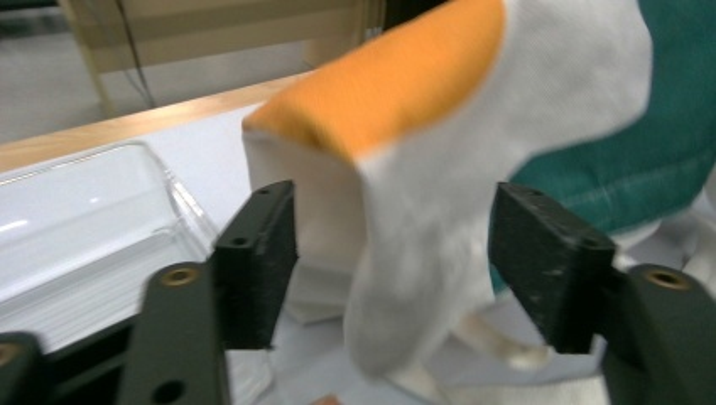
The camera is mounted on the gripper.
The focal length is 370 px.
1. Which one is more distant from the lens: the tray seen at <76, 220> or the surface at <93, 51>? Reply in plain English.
Checking the tray seen at <76, 220> against the surface at <93, 51>, the farther from the camera turns out to be the surface at <93, 51>.
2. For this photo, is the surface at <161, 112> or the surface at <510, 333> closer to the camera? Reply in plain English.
Between the surface at <161, 112> and the surface at <510, 333>, the one closer to the camera is the surface at <510, 333>.
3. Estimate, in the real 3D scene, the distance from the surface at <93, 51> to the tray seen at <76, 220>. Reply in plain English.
The distance separating the surface at <93, 51> and the tray seen at <76, 220> is roughly 127.7 cm.
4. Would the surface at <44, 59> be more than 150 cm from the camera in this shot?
Yep
